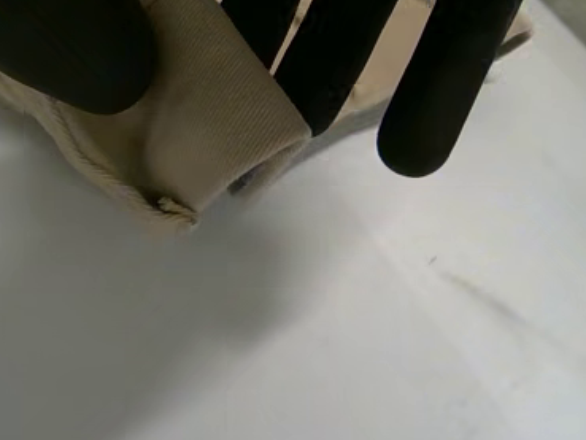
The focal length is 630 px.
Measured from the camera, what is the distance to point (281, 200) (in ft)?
0.709

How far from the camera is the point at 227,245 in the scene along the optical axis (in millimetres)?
192

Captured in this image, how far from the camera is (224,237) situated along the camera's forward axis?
0.193 metres

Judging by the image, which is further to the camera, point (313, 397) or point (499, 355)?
point (499, 355)

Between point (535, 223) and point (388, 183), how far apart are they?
0.099 metres

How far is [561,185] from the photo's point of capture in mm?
366

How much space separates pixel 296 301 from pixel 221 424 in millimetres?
48

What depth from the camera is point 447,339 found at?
0.225m

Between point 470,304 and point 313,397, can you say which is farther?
point 470,304

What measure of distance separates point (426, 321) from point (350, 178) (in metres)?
0.059

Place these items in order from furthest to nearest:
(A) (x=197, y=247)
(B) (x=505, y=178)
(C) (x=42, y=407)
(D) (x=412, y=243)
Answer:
(B) (x=505, y=178), (D) (x=412, y=243), (A) (x=197, y=247), (C) (x=42, y=407)

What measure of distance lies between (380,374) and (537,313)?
100 mm

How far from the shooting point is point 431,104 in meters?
0.123

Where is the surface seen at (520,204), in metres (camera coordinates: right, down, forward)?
(0.110, -0.009, 0.319)

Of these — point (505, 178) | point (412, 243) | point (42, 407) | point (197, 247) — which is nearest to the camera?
point (42, 407)

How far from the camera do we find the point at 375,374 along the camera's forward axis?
197 mm

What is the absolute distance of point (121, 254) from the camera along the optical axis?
0.169 m

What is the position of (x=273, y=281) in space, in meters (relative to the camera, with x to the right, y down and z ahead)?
(-0.006, 0.018, 0.194)

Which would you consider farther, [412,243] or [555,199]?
[555,199]

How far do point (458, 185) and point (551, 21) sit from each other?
0.441 metres

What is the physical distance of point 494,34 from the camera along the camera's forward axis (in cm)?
12.1

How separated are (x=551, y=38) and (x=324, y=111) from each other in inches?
21.15

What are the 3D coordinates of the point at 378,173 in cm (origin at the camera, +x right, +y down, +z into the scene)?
(3.4, -1.9, 25.8)
